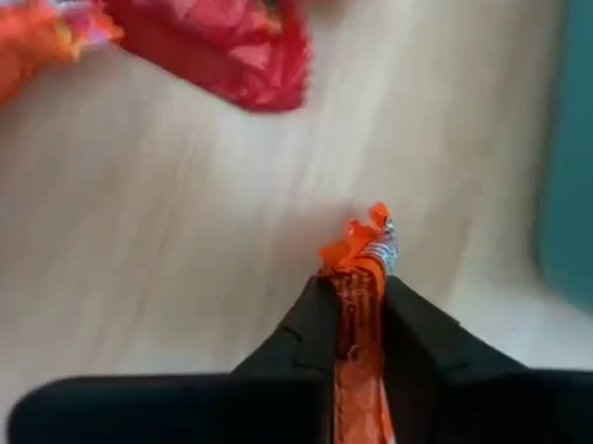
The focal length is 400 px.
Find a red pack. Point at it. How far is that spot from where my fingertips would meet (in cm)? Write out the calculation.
Where the fingertips would meet: pixel (356, 292), depth ≈ 10.9 cm
Red pack: pixel (229, 43), depth ≈ 9.3 cm
Ahead = object depth - fingertip depth = 9.3 - 10.9 = -1.6 cm
Right of the fingertips ≈ -3.1 cm
Down from the fingertips ≈ -6.1 cm
Total distance = √(ahead² + right² + down²) = √((-1.6)² + (-3.1)² + (-6.1)²) = 7.0 cm
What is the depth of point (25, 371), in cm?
9.3
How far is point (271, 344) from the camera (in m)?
0.068
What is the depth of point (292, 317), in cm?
7.9
